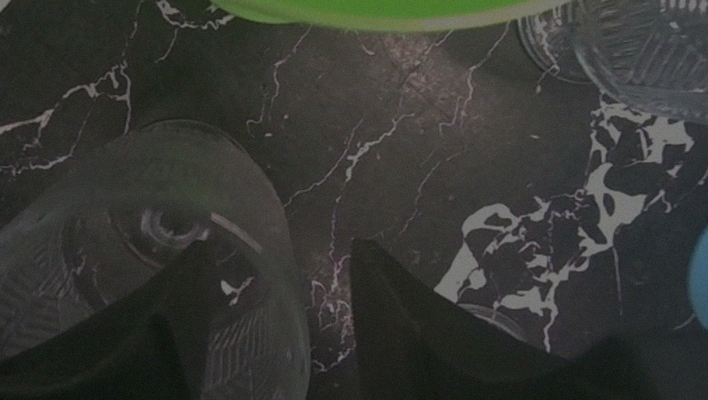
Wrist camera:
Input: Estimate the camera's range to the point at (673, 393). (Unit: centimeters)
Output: Approximately 3.9 centimetres.
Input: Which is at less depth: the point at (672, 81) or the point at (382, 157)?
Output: Should be the point at (672, 81).
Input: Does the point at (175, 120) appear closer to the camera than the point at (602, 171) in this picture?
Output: yes
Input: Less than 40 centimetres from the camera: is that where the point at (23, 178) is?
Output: yes
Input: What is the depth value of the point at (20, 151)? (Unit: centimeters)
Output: It's about 20.1 centimetres away.
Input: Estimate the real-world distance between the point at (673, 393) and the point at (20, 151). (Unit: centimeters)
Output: It comes to 21.4 centimetres.
